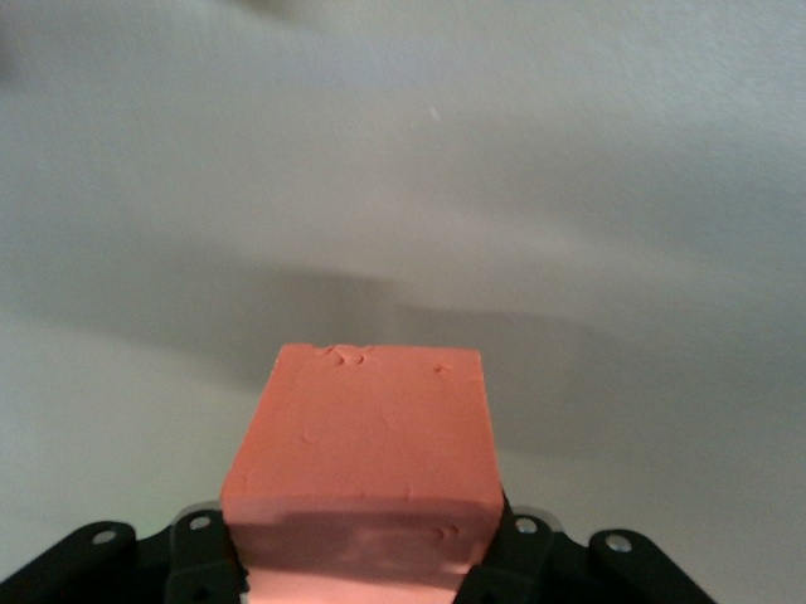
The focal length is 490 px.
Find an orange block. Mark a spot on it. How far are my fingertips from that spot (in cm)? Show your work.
Where the fingertips would meet: pixel (376, 491), depth: about 16.4 cm
Orange block: pixel (362, 496), depth: about 10.2 cm
Ahead = object depth - fingertip depth = 10.2 - 16.4 = -6.2 cm
Right of the fingertips: about 0.1 cm
Down from the fingertips: about -2.3 cm
Straight-line distance = sqrt(ahead^2 + right^2 + down^2) = sqrt((-6.2)^2 + 0.1^2 + (-2.3)^2) = 6.6 cm
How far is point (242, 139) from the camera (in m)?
0.19
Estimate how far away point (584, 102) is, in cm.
17.3
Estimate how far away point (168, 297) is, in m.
0.23
